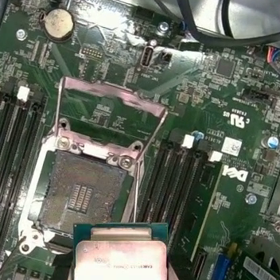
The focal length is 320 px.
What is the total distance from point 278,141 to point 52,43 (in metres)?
0.181

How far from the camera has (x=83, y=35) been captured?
0.733 feet

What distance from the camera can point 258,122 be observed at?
244 mm

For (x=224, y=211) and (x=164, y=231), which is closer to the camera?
(x=164, y=231)

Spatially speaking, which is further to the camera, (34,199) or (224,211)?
(224,211)

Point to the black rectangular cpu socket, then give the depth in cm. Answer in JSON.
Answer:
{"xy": [80, 193], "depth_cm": 22.4}

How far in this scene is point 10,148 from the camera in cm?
21.6

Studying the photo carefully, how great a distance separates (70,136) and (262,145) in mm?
142

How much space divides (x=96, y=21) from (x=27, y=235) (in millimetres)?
163

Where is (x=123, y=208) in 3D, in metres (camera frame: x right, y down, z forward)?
(-0.012, 0.050, 0.230)

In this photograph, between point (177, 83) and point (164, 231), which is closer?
point (164, 231)

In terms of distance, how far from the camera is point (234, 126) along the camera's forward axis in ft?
0.791

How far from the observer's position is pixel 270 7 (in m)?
0.256

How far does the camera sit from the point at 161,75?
0.762ft

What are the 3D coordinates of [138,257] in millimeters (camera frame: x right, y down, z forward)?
(-1, 52, 140)

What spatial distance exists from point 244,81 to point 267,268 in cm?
12.8

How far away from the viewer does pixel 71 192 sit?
22.3 cm

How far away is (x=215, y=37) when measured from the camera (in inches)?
9.05
